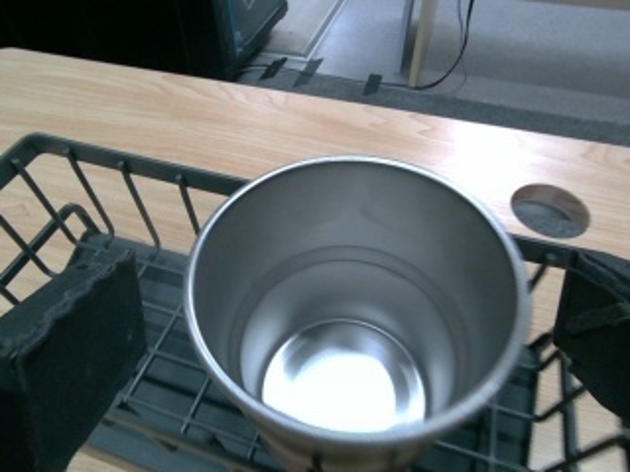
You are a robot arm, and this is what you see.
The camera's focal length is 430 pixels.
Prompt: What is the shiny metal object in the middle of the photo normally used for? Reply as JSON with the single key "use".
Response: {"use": "holding drinks"}

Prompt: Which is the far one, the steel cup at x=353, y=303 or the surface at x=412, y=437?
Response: The steel cup at x=353, y=303.

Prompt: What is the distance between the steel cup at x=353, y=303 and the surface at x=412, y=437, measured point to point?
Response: 7.6 centimetres.

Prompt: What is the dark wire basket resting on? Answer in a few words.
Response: A wood-grain tabletop

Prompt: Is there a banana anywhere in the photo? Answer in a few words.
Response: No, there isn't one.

